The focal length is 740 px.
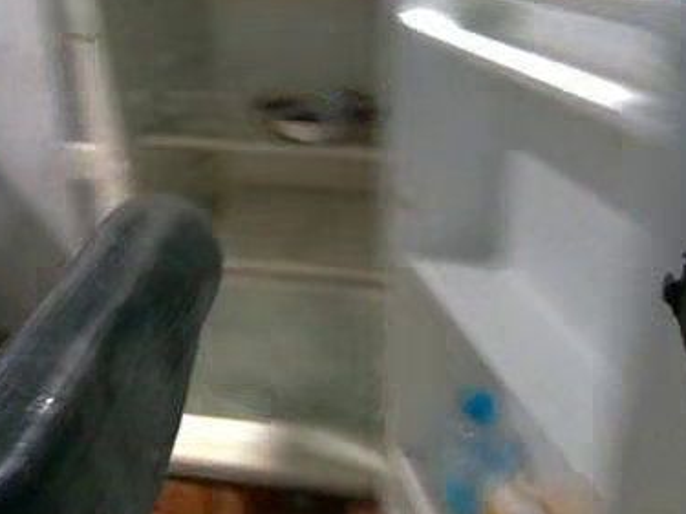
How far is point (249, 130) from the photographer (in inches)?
35.13

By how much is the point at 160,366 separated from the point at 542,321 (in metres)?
0.471

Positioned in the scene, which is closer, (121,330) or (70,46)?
(121,330)

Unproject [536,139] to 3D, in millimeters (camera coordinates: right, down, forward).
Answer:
(141, -85, 523)

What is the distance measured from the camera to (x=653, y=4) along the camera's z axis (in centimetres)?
27.9

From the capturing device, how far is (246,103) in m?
0.912

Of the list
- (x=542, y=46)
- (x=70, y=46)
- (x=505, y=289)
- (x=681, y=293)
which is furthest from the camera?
(x=70, y=46)

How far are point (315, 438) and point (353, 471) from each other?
0.078 metres

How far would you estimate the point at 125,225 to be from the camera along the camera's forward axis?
0.087 m

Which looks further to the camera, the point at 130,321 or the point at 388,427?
the point at 388,427

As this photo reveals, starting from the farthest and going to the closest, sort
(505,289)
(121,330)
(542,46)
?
(505,289)
(542,46)
(121,330)

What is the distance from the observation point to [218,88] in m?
1.043

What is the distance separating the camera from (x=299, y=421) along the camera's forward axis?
1.022 m

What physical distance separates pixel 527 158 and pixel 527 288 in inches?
3.91

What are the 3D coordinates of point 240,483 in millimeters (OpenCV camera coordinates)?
(-133, 298, 983)

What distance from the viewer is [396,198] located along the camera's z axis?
62.3 centimetres

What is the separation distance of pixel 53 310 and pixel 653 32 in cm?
28.4

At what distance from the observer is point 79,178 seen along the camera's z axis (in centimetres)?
84.0

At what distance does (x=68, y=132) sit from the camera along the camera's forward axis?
81.9 centimetres

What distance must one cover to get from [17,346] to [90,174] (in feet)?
2.676

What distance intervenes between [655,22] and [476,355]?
0.277 m

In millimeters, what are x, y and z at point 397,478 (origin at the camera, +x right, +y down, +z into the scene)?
(56, 222, 741)

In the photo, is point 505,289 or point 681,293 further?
point 505,289
